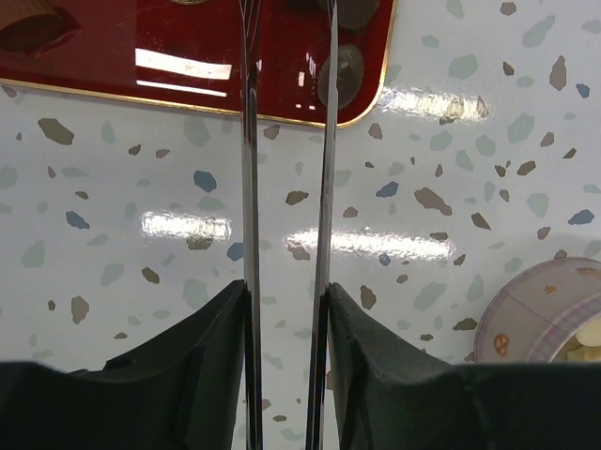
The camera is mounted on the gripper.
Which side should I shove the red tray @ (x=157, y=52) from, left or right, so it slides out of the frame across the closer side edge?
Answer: right
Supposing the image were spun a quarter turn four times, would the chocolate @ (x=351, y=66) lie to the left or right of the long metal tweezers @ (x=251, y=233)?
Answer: right
